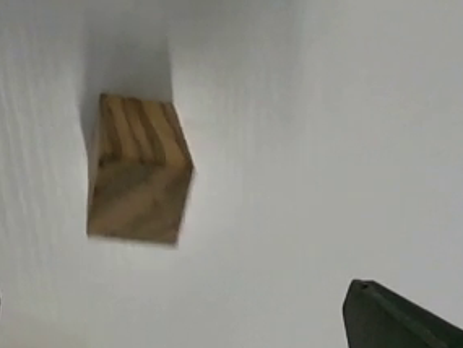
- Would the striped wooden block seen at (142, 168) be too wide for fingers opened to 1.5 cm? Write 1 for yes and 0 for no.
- 1
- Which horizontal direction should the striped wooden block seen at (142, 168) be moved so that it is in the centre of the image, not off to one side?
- Right.
